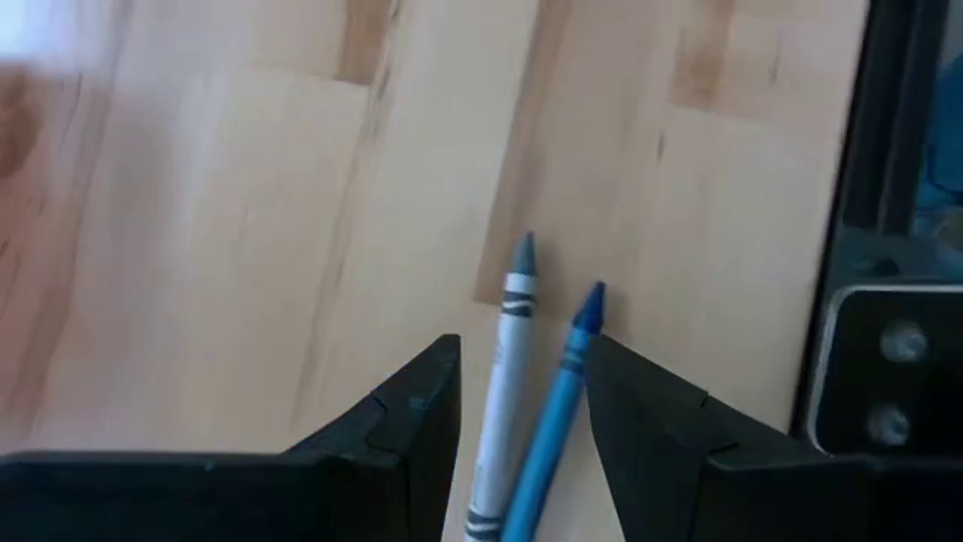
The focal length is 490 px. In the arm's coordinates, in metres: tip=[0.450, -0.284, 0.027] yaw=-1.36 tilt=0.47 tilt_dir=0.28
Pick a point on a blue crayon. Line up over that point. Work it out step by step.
Blue crayon: pixel (560, 395)
Going straight down, the gripper lands at: (525, 355)
Gap right in the image ≈ 0.010 m
Gap up in the image ≈ -0.011 m
Image right, in the arm's axes = (cos(yaw), sin(yaw)) = (cos(-1.36), sin(-1.36)) = (0.209, -0.978)
Image up, in the arm's axes = (-sin(yaw), cos(yaw)) = (0.978, 0.209)
Move = gap right * image right + gap up * image up = 0.010 * (0.209, -0.978) + (-0.011) * (0.978, 0.209) = (-0.009, -0.012) m
New position = tip + move = (0.450, -0.284) + (-0.009, -0.012) = (0.441, -0.296) m
Length of the move = sqrt((-0.009)^2 + (-0.012)^2) = 0.015 m
Already lined up (within 0.02 m)? 0.015 < 0.02, so yes
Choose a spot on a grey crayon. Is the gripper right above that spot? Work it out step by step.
Grey crayon: pixel (504, 393)
Going straight down, the gripper lands at: (525, 355)
Gap right in the image ≈ -0.005 m
Gap up in the image ≈ -0.011 m
Image right, in the arm's axes = (cos(yaw), sin(yaw)) = (cos(-1.36), sin(-1.36)) = (0.209, -0.978)
Image up, in the arm's axes = (-sin(yaw), cos(yaw)) = (0.978, 0.209)
Move = gap right * image right + gap up * image up = -0.005 * (0.209, -0.978) + (-0.011) * (0.978, 0.209) = (-0.012, 0.003) m
New position = tip + move = (0.450, -0.284) + (-0.012, 0.003) = (0.438, -0.281) m
Length of the move = sqrt((-0.012)^2 + 0.003^2) = 0.012 m
Lined up (within 0.02 m)? 0.012 < 0.02, so yes
